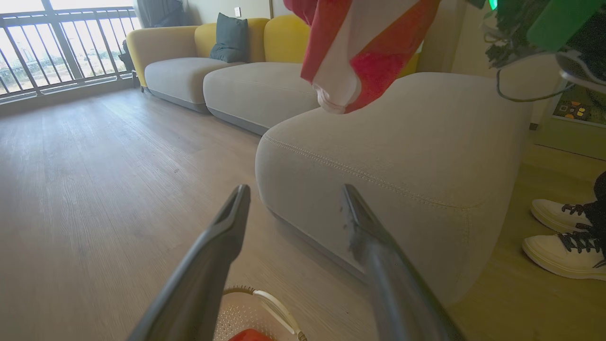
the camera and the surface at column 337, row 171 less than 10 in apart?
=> No
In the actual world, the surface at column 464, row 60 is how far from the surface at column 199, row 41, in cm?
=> 224.2 cm
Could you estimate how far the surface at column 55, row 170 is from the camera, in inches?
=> 45.6 in
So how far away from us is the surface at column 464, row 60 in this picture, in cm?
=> 137.4 cm
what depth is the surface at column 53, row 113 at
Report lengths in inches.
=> 79.8 in
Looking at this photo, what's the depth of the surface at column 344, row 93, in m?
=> 0.201 m
